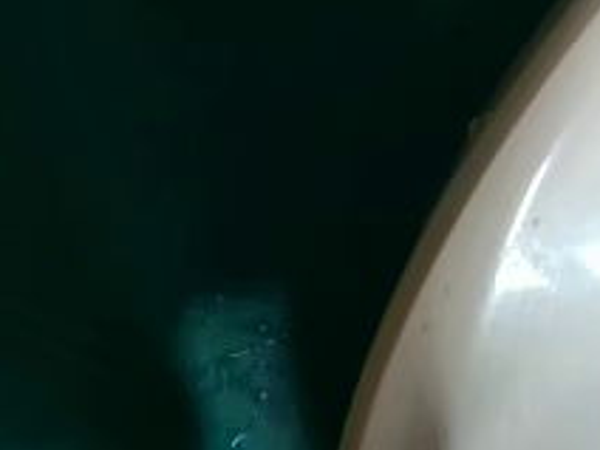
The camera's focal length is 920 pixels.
Input: In this picture, how far from the camera is the point at [408, 35]?
(1) 0.147m
(2) 0.076m
(3) 0.040m
Output: 2
Input: Can you tell if the point at [499, 77] is more than 0.052m away from the camera?
(1) No
(2) Yes
Output: 2
Input: Depth reading at the point at [406, 397]?
(1) 0.024m
(2) 0.012m
(3) 0.091m
(4) 0.047m
Output: 3
Input: Estimate how far the point at [581, 151] lies from the point at [584, 72] in the physical scene.
Output: 0.007m
Input: In this picture, how far from the camera is the point at [346, 335]?
(1) 0.089m
(2) 0.021m
(3) 0.055m
(4) 0.034m
Output: 1
Input: Tell me how far into the scene the point at [584, 72] sits, measured from the camera.
(1) 0.077m
(2) 0.038m
Output: 1
Input: How far off is the point at [581, 151] from whoever took this picture?
(1) 0.134m
(2) 0.028m
(3) 0.080m
(4) 0.048m
Output: 3
Input: How far apart are the point at [346, 335] and the point at [454, 239] in real space, point to point?
(1) 0.045m
(2) 0.025m
(3) 0.079m
(4) 0.014m
Output: 4
